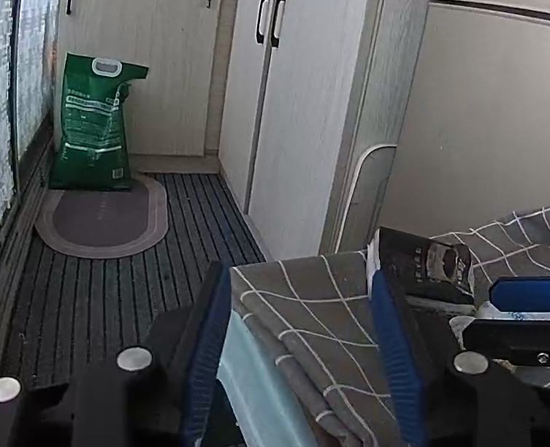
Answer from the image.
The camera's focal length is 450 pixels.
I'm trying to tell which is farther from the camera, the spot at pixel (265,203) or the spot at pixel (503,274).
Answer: the spot at pixel (265,203)
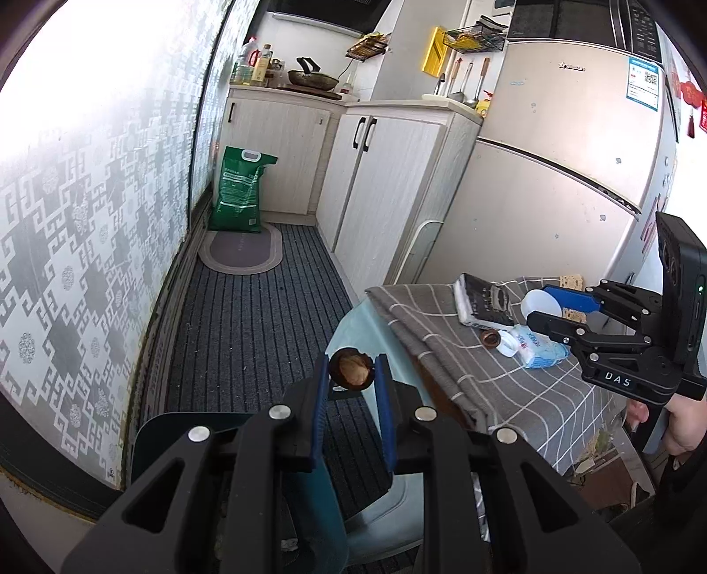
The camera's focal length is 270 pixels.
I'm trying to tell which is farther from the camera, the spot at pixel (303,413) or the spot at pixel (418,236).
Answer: the spot at pixel (418,236)
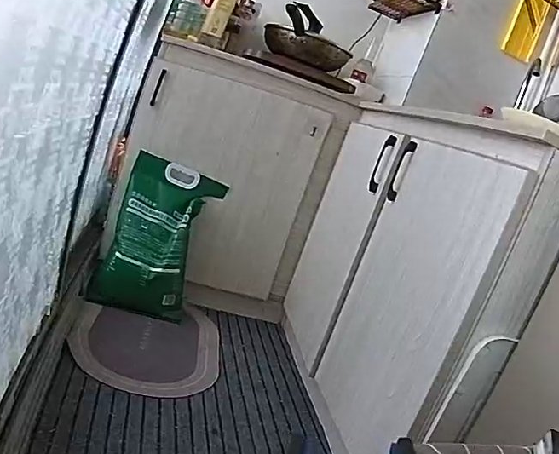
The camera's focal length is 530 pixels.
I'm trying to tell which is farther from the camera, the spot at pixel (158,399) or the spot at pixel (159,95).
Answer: the spot at pixel (159,95)
